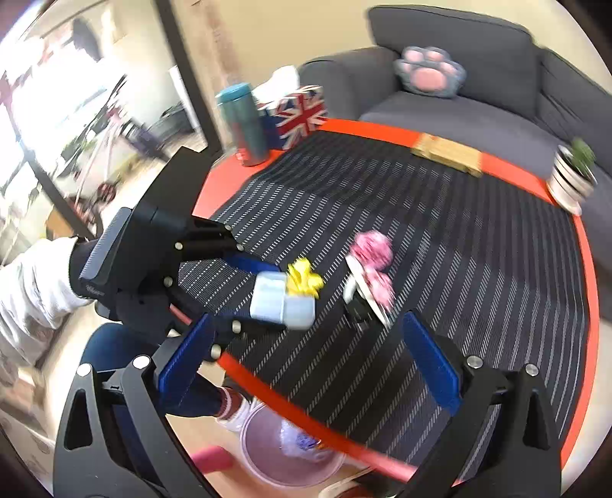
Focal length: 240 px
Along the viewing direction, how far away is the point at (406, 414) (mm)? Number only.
147

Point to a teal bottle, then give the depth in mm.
(242, 123), 370 mm

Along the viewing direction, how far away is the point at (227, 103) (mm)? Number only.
333

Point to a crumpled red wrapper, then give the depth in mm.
not visible

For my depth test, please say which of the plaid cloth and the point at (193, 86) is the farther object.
not in frame

